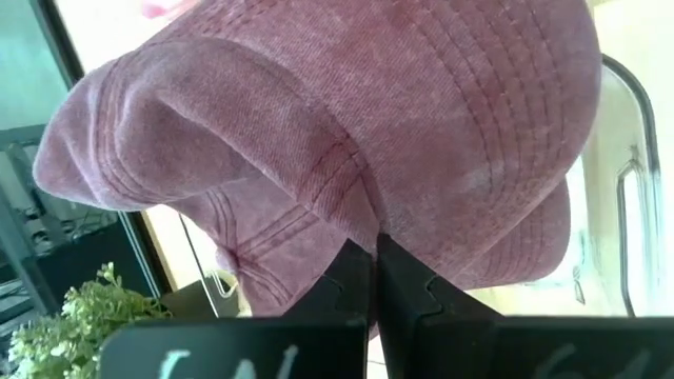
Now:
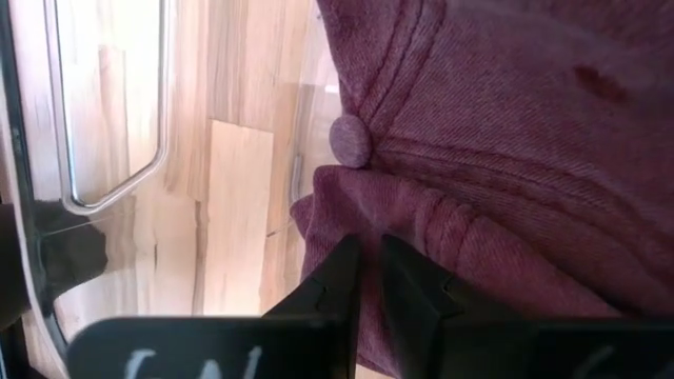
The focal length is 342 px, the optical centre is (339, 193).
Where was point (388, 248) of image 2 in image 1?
on the gripper
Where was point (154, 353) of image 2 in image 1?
on the gripper
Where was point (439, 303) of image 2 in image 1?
on the gripper
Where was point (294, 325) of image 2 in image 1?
on the gripper
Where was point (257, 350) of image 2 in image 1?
on the gripper
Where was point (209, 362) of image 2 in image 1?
on the gripper
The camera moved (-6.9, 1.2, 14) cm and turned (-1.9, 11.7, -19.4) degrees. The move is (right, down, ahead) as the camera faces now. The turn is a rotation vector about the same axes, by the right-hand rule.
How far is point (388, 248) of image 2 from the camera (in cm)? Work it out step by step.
Match in image 1: it moves with the camera, so can't triangulate
Depth ≈ 9.2 cm
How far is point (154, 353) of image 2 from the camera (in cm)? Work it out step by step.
Match in image 1: it moves with the camera, so can't triangulate
Depth ≈ 3.5 cm
